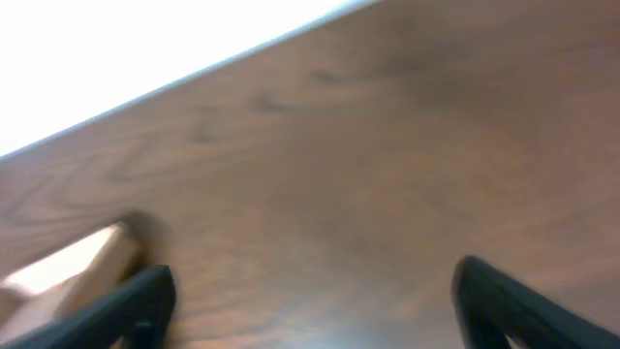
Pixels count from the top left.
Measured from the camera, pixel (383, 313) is 12.1 inches away.
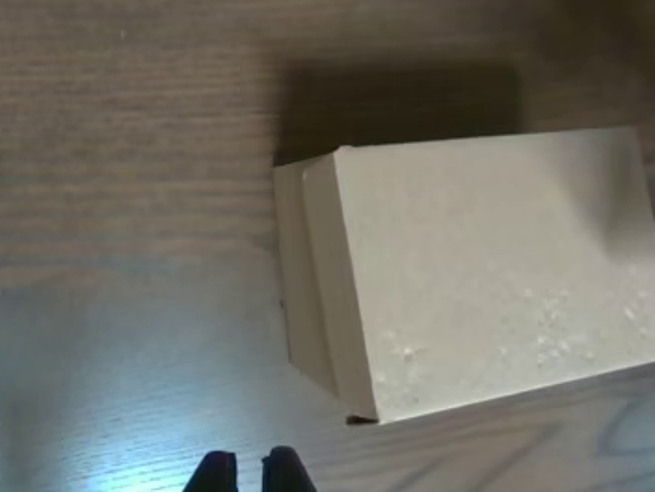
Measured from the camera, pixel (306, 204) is 13.6 inches away.
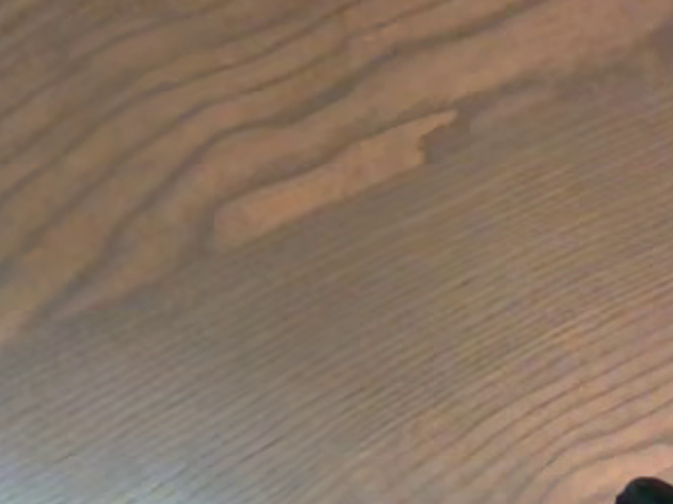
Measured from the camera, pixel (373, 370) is 12.8 inches away.
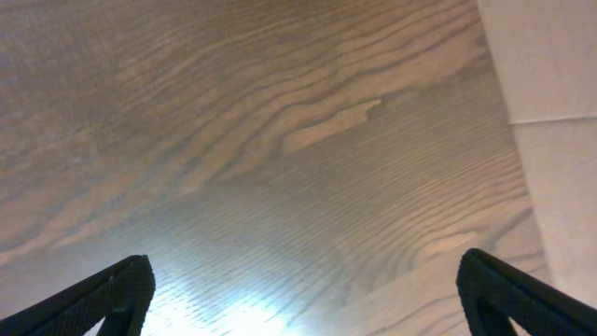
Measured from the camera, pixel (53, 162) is 10.3 inches away.
